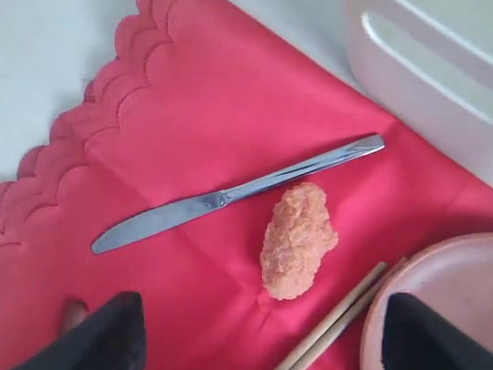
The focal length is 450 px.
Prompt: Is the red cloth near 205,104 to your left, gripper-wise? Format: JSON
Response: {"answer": true}

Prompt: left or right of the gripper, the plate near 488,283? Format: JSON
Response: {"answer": "right"}

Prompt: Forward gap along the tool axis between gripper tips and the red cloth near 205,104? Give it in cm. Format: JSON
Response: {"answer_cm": 20.7}

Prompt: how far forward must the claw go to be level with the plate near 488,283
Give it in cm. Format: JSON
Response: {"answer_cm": 11.7}

